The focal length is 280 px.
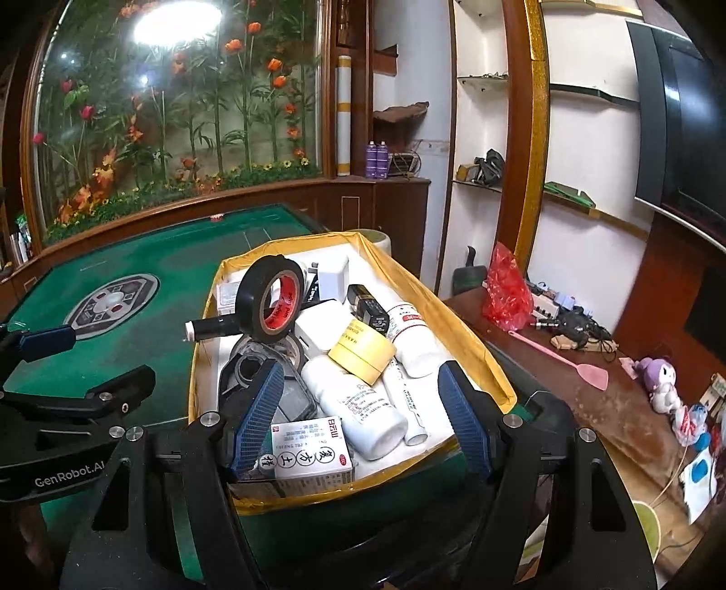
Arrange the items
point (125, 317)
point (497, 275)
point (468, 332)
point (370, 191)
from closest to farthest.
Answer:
point (468, 332) < point (125, 317) < point (497, 275) < point (370, 191)

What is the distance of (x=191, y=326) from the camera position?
0.18 meters

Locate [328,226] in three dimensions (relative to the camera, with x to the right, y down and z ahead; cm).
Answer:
(-17.7, -41.4, 159.1)

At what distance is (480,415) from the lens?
77 mm

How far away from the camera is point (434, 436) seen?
166 mm

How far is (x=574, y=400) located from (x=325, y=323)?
2.711ft

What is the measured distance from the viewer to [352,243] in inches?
14.61

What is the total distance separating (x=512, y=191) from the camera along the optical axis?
1010 mm

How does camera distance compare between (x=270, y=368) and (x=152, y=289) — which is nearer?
(x=270, y=368)

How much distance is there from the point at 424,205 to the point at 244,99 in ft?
4.12

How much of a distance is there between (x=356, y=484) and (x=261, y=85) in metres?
1.67

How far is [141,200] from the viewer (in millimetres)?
1061

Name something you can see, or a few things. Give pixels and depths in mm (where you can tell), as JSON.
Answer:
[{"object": "wooden side table", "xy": [590, 400], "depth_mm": 597}, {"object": "red bag", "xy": [506, 290], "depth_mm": 940}, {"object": "red core", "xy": [272, 304]}, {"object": "black marker", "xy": [213, 327], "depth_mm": 191}, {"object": "plush toy", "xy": [662, 381]}, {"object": "yellow tape roll", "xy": [360, 351], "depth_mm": 188}]

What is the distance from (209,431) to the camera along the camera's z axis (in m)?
0.07

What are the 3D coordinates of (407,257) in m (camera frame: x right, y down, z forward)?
(0.318, -0.262, 1.817)

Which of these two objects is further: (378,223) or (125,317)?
(378,223)

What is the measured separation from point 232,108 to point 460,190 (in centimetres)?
125.7

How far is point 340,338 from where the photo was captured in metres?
0.20
